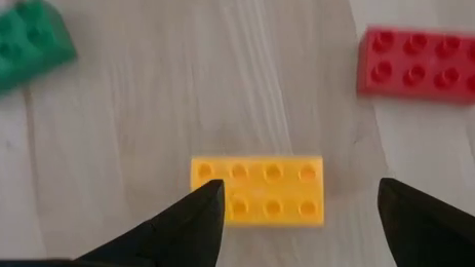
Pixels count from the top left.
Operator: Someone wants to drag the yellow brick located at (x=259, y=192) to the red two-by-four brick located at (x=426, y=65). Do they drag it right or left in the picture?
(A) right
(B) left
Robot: A
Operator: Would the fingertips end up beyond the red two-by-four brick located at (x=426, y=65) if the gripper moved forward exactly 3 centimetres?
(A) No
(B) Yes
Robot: A
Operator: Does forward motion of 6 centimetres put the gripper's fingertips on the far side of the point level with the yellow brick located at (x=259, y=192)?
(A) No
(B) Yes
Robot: B
